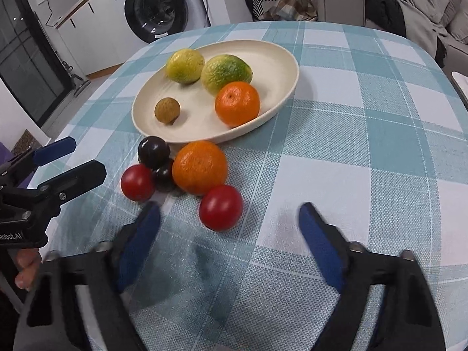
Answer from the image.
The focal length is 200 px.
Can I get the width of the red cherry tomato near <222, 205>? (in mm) about 26 mm
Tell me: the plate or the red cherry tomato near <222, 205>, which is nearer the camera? the red cherry tomato
